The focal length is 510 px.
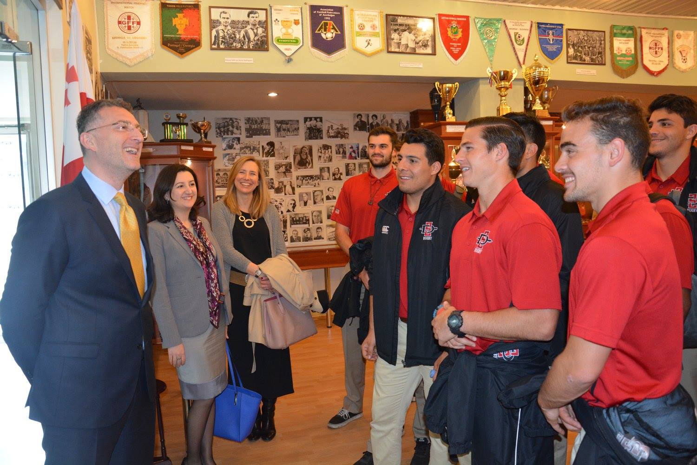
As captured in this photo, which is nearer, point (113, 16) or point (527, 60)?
point (113, 16)

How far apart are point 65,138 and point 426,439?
8.51ft

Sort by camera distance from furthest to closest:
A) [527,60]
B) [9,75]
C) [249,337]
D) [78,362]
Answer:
[527,60] → [249,337] → [9,75] → [78,362]

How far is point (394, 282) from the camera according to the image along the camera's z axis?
8.02 ft

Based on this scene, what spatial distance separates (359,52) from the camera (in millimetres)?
5121

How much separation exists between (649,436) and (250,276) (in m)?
2.35

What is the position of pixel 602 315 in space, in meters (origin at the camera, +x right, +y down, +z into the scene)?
(0.61, 0.20, 1.24)

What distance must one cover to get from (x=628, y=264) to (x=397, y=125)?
283 inches

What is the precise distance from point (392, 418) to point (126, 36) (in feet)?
13.2

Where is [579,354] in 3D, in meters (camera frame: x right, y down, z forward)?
(0.58, 0.31, 1.29)

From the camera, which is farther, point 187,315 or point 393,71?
point 393,71

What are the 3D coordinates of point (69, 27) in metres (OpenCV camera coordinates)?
(-1.70, -1.25, 3.12)

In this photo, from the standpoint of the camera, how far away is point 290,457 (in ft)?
10.2

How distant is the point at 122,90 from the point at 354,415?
14.2 feet

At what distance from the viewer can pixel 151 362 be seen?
2.02m

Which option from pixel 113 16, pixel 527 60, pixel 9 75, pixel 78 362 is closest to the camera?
pixel 78 362

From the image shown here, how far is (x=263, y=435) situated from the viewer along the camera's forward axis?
3.37 meters

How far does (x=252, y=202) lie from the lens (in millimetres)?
3414

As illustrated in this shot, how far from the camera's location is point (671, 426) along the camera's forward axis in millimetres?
1292

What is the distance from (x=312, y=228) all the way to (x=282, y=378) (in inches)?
181

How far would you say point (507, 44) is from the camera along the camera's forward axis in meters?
5.55

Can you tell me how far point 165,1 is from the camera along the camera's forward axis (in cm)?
464

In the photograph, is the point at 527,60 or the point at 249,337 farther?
the point at 527,60
